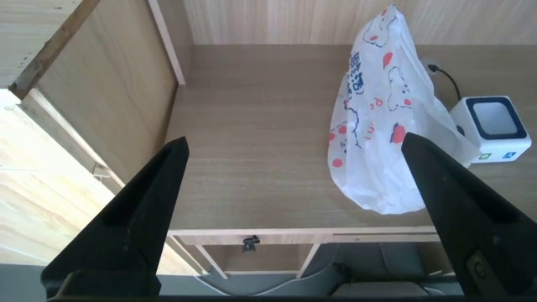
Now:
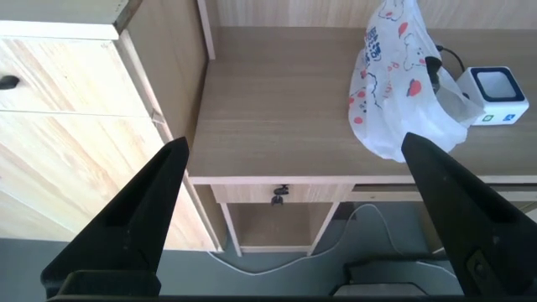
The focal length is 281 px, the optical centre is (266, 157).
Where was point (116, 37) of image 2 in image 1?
[17, 101]
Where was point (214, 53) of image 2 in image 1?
[183, 77]
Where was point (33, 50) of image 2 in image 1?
out of view
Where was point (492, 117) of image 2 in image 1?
[489, 155]
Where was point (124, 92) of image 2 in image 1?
[52, 151]
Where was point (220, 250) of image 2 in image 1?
[204, 272]
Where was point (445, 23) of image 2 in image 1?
[440, 39]
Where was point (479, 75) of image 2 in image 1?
[476, 106]
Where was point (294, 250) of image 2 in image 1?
[282, 272]
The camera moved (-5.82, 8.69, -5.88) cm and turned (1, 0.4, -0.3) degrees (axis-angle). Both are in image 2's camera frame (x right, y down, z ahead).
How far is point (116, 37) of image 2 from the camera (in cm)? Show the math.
Match in image 1: (17, 101)
Lens distortion: small
Without the rotation = (17, 101) rotated by (-1, -0.4, 0.3) degrees = (15, 104)
Parallax in x = 15 - 116 = -101 px
Pixels from centre = 15 - 266 = -251 px
Depth = (focal length * move right - pixels from centre * move ahead) / parallax = (281 * (-5.82) - (-251) * (-5.88)) / (-101) = (-1635.42 - 1475.88) / (-101) = -3111.3 / (-101) = 30.8 cm
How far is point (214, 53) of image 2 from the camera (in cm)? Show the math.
Match in image 1: (183, 77)
Lens distortion: small
Without the rotation = (183, 77) rotated by (-1, -0.4, 0.3) degrees = (182, 82)
Parallax in x = 182 - 214 = -32 px
Pixels from centre = 182 - 266 = -84 px
Depth = (focal length * move right - pixels from centre * move ahead) / parallax = (281 * (-5.82) - (-84) * (-5.88)) / (-32) = (-1635.42 - 493.92) / (-32) = -2129.34 / (-32) = 66.5 cm
